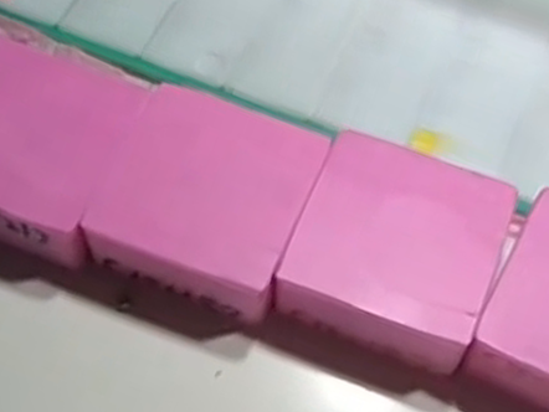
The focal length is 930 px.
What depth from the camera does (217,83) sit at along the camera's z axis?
377 millimetres

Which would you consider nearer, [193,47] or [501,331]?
[501,331]

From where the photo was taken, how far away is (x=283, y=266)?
30.9 cm

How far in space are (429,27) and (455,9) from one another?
16mm

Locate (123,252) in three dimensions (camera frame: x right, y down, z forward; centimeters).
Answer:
(-5.1, 1.6, 31.7)

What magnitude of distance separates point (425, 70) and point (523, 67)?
41 millimetres

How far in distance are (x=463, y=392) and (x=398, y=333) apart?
36 mm

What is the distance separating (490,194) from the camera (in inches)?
12.77

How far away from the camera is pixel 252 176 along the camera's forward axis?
0.324 m

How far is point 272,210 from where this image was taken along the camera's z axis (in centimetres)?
31.7

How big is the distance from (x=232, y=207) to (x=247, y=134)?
31 mm

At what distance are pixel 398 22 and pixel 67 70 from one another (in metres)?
0.140

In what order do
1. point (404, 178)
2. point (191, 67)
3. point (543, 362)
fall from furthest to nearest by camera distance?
1. point (191, 67)
2. point (404, 178)
3. point (543, 362)

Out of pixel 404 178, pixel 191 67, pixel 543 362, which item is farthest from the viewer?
pixel 191 67

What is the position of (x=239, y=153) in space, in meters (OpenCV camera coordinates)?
(-0.012, -0.019, 0.329)

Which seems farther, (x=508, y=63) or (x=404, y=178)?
(x=508, y=63)

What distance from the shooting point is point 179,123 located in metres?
0.335

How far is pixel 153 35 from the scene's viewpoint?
38.8 cm

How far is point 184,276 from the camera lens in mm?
315

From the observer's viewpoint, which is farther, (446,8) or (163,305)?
(446,8)

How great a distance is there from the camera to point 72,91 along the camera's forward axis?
0.341 metres

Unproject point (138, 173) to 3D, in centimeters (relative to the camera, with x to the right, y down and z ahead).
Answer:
(-4.7, -1.1, 32.2)

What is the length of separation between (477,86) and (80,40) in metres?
0.165
